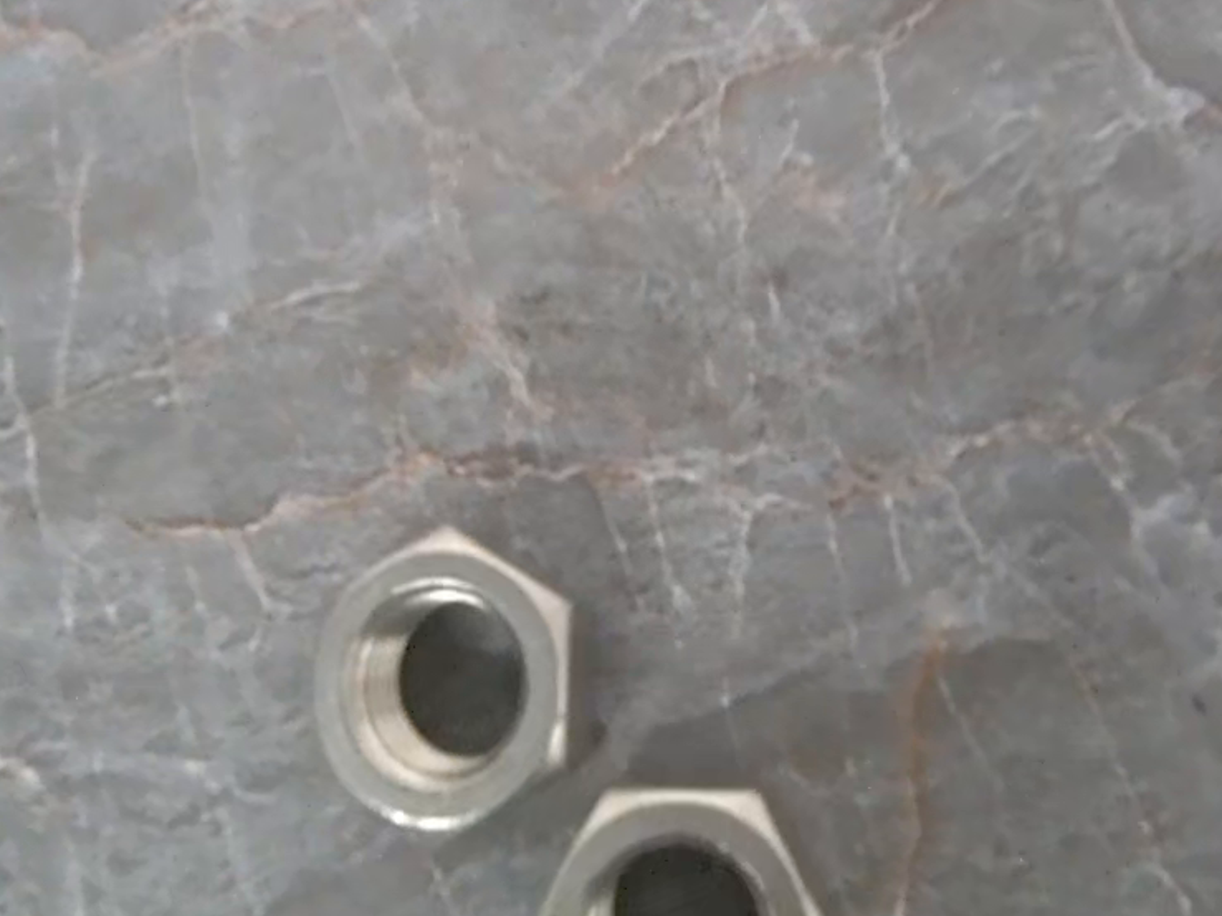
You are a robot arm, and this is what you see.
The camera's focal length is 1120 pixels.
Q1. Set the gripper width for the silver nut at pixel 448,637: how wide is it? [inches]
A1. About 1.0 in.

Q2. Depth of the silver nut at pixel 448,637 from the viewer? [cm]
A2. About 11.3 cm.

